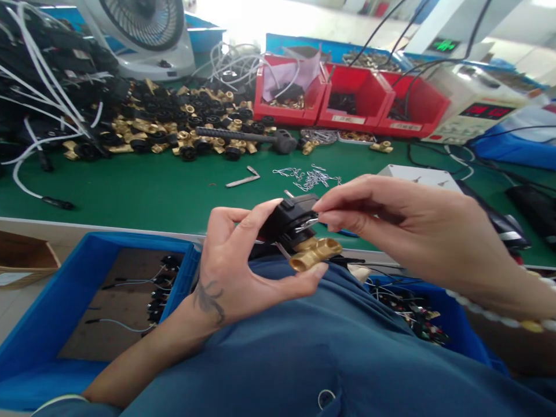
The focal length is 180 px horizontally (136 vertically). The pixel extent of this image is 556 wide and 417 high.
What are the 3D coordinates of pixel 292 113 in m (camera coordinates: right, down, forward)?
(0.032, -0.305, 0.467)

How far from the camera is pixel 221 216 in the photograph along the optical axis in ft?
0.458

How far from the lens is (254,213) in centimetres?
13.9

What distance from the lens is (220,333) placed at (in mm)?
193

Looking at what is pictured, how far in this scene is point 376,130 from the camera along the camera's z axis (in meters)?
0.522

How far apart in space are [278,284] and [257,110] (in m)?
0.505

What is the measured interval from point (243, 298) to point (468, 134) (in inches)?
29.94

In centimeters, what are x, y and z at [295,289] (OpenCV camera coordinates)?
(1.2, 7.6, 12.8)

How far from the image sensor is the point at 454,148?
58.0 cm

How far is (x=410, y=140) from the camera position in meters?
0.567

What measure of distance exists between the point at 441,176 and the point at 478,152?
1.190ft

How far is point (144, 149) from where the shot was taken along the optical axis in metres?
0.363

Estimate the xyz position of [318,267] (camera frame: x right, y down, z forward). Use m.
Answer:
(0.030, 0.059, 0.137)

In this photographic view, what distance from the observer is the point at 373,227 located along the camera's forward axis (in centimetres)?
12.3

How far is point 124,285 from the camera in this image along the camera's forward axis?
0.766m

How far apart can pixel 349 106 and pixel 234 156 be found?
1.533 ft
